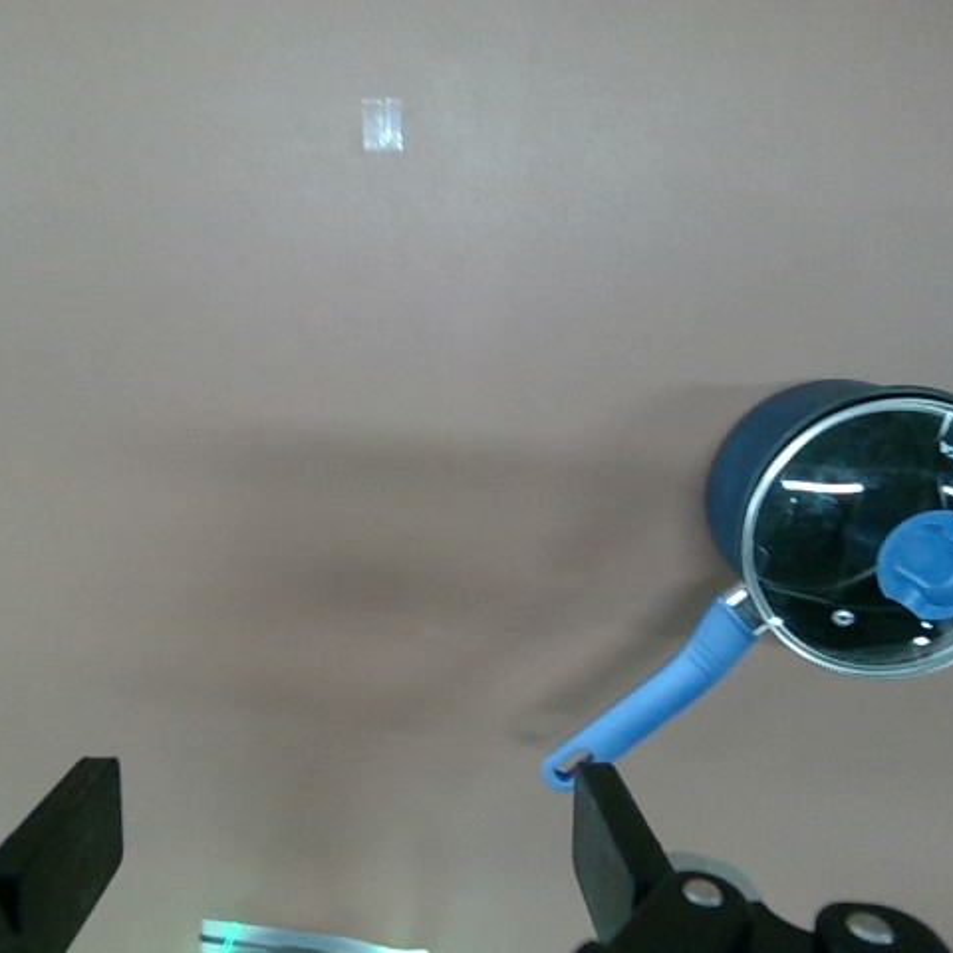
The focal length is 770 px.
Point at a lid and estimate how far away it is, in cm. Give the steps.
Location: (884, 537)
Edges: (885, 396), (885, 676)
Span in the image = 676 - 396 = 280 px
Physical span ~ 16.7 cm
Distance = focal length * physical span / span in the image = 770 * 16.7 / 280 = 45.9 cm
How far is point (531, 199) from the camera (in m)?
0.495
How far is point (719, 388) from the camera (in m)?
0.518
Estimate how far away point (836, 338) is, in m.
0.506
